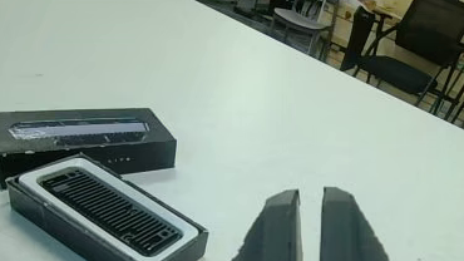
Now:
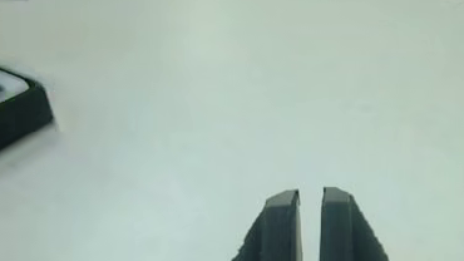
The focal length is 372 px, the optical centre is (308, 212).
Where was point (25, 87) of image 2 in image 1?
[197, 233]
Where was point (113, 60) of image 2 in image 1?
[235, 194]
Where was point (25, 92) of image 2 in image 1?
[197, 237]
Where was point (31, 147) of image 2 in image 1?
out of view
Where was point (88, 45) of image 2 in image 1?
[216, 177]
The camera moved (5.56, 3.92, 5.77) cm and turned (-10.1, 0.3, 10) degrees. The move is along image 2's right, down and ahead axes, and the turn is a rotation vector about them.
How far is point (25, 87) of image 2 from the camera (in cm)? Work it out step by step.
In image 1: (197, 233)
Lens distortion: small
Corrected for the turn = (197, 233) rotated by (10.1, -0.3, -10) degrees = (194, 187)
Parallax in x = 194 - 25 = 169 px
Pixels from centre = 194 - 308 = -114 px
Depth = (focal length · move right - pixels from centre · move ahead) / parallax = (372 · 5.56 - (-114) · 5.77) / 169 = (2068.32 - (-657.78)) / 169 = 2726.1 / 169 = 16.1 cm
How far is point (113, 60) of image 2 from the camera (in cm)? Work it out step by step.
In image 1: (235, 194)
Lens distortion: small
Corrected for the turn = (235, 194) rotated by (10.1, -0.3, -10) degrees = (224, 141)
Parallax in x = 224 - 113 = 111 px
Pixels from centre = 224 - 308 = -84 px
Depth = (focal length · move right - pixels from centre · move ahead) / parallax = (372 · 5.56 - (-84) · 5.77) / 111 = (2068.32 - (-484.68)) / 111 = 2553 / 111 = 23.0 cm
